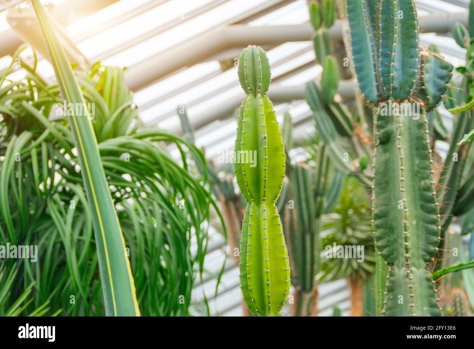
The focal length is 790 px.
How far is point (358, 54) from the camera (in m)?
2.210
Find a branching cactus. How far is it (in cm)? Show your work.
Location: (260, 192)
Edges: (251, 45), (266, 315)
Size in the image = √((266 − 251)² + (315 − 45)²) = 270 px
Actual size ≈ 52.0 cm
Distance = focal length × actual size / size in the image = 790 × 52.0 / 270 = 152.1 cm
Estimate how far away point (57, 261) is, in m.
1.668
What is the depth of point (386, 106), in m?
1.948
